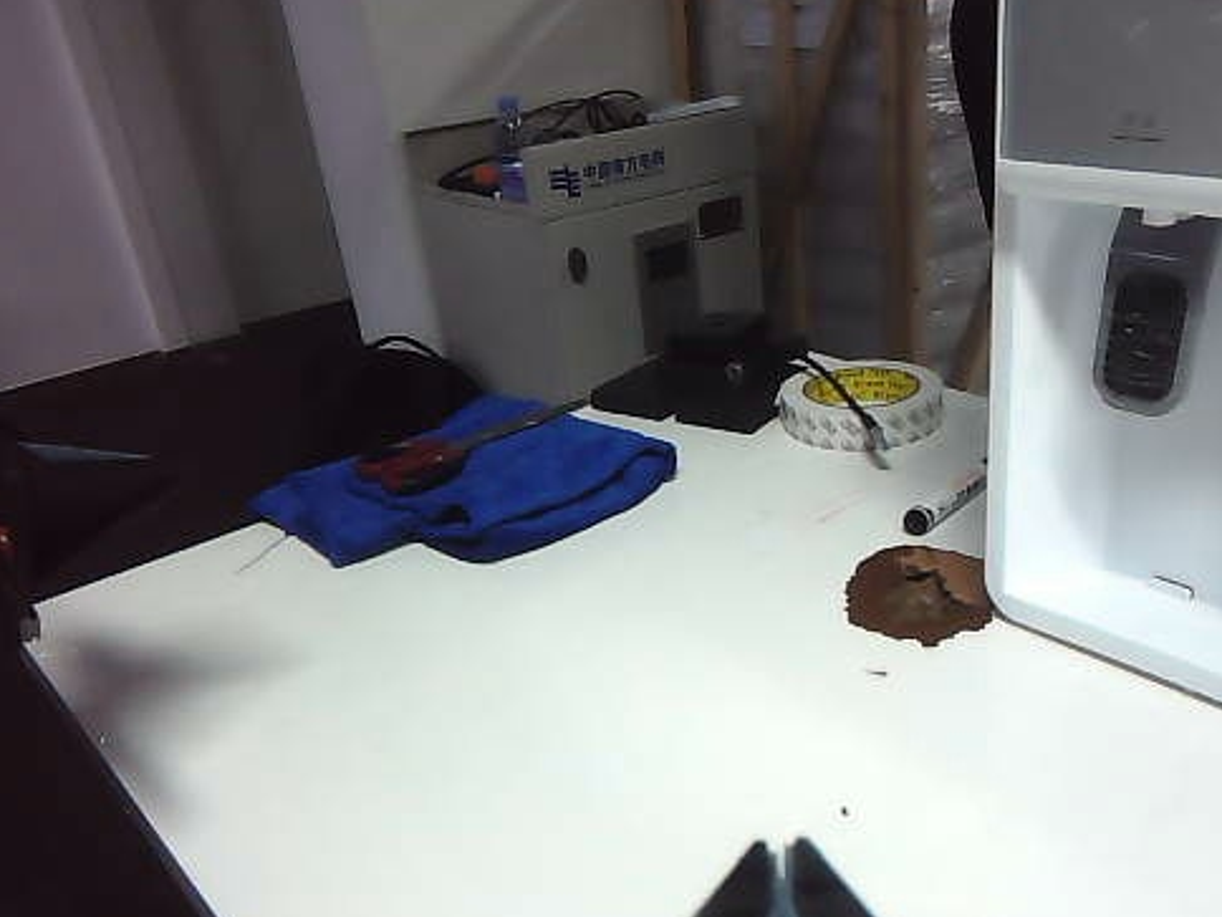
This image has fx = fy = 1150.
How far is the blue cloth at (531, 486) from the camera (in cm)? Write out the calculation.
Physical size ≈ 24.5 cm
Edges: (294, 534), (676, 458)
Apparent size = √((676 − 294)² + (534 − 458)²) = 389 px
Depth = focal length × physical size / apparent size = 1150 × 24.5 / 389 = 72.4 cm
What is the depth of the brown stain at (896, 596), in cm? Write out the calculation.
Physical size ≈ 7.3 cm
Edges: (847, 596), (985, 596)
Apparent size = 985 − 847 = 138 px
Depth = focal length × physical size / apparent size = 1150 × 7.3 / 138 = 60.8 cm
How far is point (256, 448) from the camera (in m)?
2.866
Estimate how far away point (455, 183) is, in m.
2.112
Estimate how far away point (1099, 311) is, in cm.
47.1
